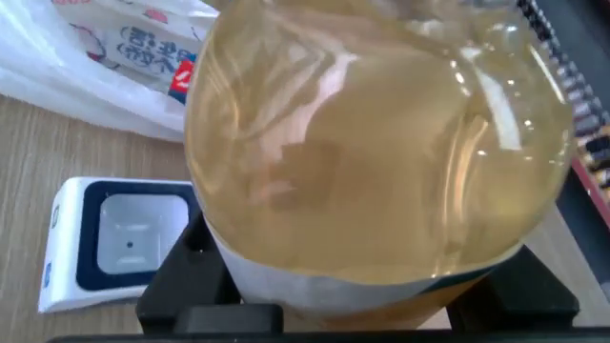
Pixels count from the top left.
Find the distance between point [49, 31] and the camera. about 25.1 centimeters
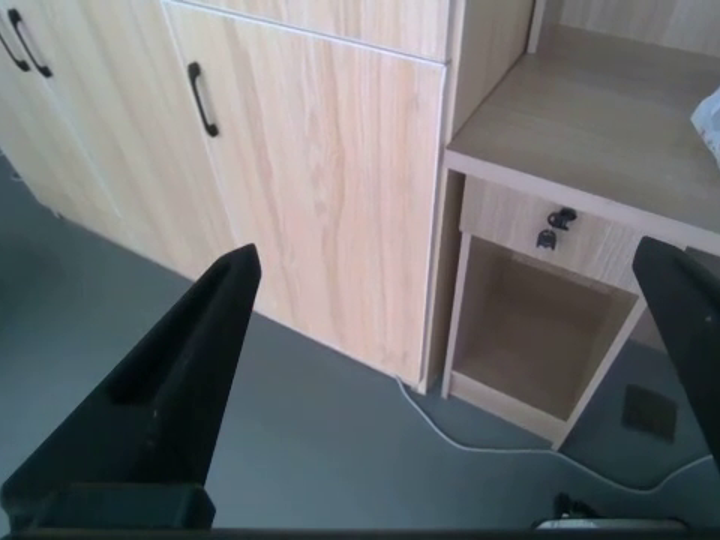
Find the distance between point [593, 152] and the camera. about 63.1 centimeters
